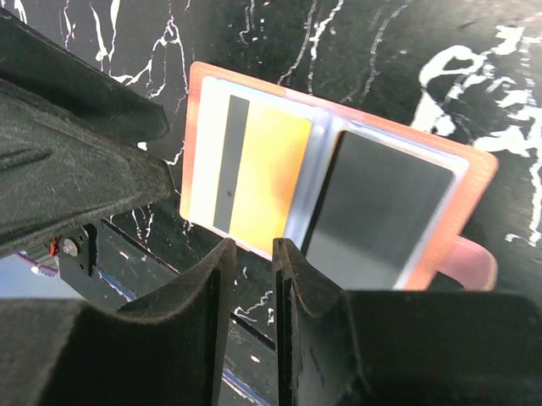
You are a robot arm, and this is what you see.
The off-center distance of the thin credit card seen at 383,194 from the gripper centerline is 6.2 centimetres to the right.
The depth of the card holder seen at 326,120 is 15.9 centimetres.
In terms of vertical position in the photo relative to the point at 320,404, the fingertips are further up.
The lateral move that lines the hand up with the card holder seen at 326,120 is 3.5 centimetres to the right.
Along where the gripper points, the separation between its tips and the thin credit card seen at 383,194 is 2.2 centimetres.
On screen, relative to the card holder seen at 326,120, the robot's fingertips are lower.
